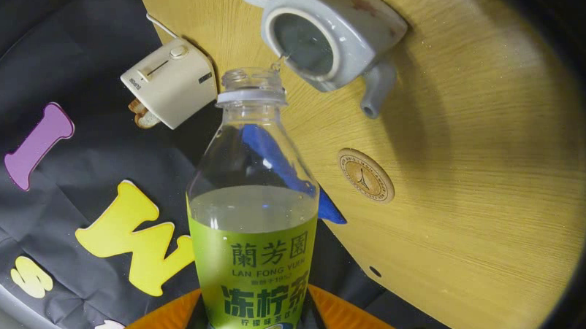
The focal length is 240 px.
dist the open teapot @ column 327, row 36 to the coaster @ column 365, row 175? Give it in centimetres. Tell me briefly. My estimate is 26.9 centimetres.
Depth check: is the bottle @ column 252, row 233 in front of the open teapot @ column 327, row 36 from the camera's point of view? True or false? true
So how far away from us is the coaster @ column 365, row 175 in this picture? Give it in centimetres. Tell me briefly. The coaster @ column 365, row 175 sits about 33.8 centimetres away.
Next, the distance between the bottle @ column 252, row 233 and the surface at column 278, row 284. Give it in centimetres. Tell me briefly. They're about 3.0 centimetres apart.
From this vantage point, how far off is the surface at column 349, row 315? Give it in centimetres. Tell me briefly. Roughly 9.0 centimetres.
